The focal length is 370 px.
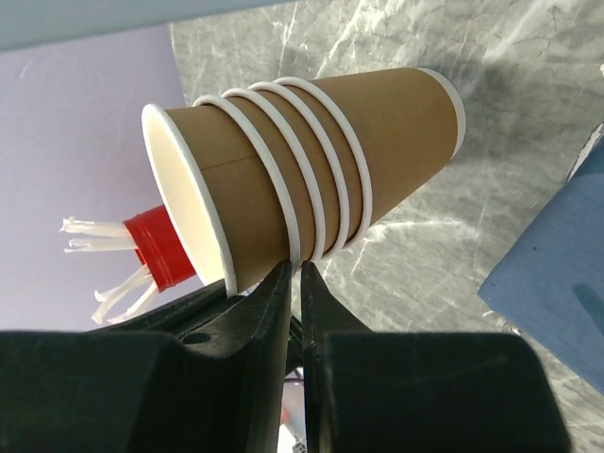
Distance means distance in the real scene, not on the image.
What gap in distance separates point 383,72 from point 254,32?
193mm

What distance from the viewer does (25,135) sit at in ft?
1.574

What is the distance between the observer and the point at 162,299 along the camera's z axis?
2.460ft

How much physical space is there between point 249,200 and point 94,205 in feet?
1.797

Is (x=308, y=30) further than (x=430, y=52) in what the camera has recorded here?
Yes

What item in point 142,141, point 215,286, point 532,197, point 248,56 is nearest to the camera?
point 215,286

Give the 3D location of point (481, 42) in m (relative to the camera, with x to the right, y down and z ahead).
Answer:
(0.084, -0.089, 0.179)

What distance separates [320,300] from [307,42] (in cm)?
23.9

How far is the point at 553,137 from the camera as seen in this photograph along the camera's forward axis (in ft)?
0.563

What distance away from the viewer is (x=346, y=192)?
149 millimetres

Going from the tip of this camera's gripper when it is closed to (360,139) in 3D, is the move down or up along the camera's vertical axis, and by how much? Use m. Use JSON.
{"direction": "up", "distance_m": 0.053}

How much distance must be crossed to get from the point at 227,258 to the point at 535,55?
159mm

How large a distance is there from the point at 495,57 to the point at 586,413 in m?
0.189

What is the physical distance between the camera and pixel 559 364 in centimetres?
3.2

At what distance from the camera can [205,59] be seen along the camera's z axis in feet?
1.428

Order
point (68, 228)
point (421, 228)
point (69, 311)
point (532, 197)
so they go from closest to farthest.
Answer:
point (532, 197)
point (421, 228)
point (68, 228)
point (69, 311)

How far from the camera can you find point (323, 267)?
1.369ft

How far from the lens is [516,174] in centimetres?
19.3

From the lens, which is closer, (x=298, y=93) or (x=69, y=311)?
(x=298, y=93)

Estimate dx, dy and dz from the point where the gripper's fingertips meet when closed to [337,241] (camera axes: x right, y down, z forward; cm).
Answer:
(1.8, -1.1, 1.2)

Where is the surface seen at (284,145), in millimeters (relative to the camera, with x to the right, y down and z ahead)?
(-9, -29, 138)

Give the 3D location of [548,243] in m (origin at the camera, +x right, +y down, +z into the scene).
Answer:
(0.119, 0.010, 0.182)

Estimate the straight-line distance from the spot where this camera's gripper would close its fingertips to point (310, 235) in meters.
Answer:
0.016

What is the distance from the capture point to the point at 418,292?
30.0 centimetres

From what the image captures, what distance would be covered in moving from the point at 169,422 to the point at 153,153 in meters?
0.153

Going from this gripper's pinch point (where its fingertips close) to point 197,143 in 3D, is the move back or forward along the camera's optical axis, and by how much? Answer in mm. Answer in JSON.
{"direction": "back", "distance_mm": 26}
